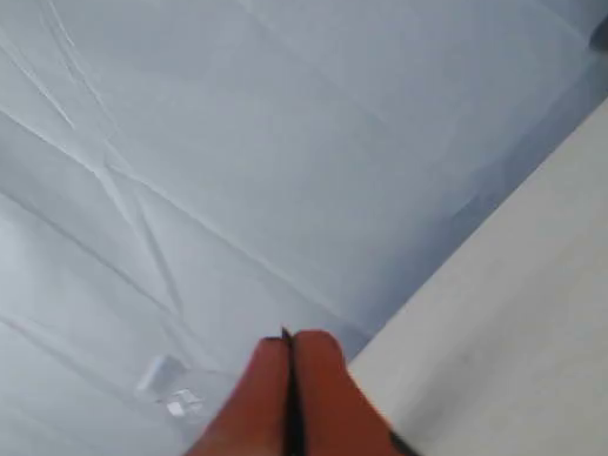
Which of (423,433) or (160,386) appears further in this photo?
(160,386)

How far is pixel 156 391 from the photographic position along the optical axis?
2.684 feet

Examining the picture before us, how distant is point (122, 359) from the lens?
2.616ft

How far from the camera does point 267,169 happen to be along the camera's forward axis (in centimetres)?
70.2

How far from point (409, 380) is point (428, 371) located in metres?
0.027

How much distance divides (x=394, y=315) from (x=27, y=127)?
491mm

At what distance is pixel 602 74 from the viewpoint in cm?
67.9

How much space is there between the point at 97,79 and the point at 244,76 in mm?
166

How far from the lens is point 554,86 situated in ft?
2.228

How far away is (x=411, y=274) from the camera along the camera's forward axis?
76.1cm

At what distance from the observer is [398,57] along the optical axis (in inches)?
25.81

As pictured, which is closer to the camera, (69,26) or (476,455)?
(476,455)

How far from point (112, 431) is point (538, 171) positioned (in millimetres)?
673

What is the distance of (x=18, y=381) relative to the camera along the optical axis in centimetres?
80.4

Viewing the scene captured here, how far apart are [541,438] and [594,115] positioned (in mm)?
381

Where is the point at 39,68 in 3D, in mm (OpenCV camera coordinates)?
(-296, -178, 645)

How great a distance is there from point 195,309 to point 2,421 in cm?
33.6

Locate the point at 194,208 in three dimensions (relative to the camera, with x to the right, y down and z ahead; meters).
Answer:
(-0.136, -0.024, 0.718)

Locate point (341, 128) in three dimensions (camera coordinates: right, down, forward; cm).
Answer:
(4.4, -11.8, 68.6)

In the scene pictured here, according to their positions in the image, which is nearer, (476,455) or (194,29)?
(476,455)

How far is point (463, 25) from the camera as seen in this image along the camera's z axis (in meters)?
0.645
